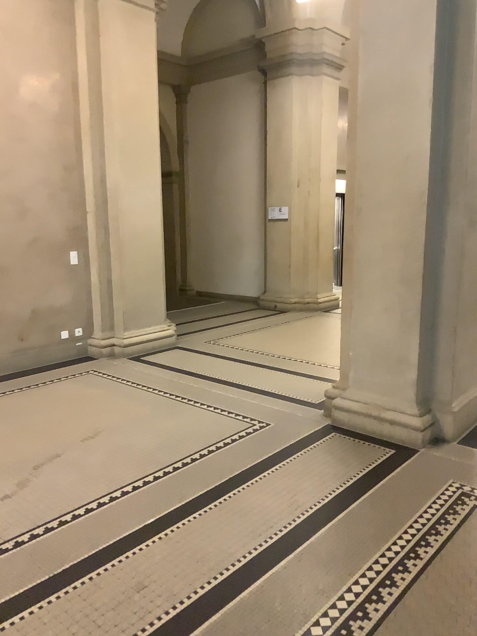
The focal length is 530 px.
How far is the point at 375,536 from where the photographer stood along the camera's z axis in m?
2.58

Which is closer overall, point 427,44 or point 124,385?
point 427,44

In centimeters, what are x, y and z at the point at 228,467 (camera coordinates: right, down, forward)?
(-6, 99, 335)

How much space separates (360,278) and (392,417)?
3.38 ft

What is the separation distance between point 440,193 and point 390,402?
1.51 meters

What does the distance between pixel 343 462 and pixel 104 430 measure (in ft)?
5.83

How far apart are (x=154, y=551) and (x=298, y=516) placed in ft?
2.50

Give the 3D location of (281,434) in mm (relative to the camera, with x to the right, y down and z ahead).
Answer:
(318, 910, 3869)

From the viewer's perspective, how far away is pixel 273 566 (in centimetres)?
237

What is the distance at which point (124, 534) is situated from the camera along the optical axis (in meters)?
2.64

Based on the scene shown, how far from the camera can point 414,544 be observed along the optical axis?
2514 mm

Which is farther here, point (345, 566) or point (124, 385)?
point (124, 385)

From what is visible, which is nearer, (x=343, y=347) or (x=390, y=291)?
(x=390, y=291)

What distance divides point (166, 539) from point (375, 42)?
11.0 ft

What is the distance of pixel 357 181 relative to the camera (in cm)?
377

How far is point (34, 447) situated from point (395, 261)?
2.82 metres

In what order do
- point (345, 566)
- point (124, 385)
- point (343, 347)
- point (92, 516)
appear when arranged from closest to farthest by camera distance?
point (345, 566) < point (92, 516) < point (343, 347) < point (124, 385)

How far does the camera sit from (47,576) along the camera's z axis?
2320mm

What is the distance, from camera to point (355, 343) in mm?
3939

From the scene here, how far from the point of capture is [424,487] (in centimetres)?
306

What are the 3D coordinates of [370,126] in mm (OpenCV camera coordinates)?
(923, -1282, 3660)

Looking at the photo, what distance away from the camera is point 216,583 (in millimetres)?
2254

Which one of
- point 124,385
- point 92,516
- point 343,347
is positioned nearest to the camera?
point 92,516
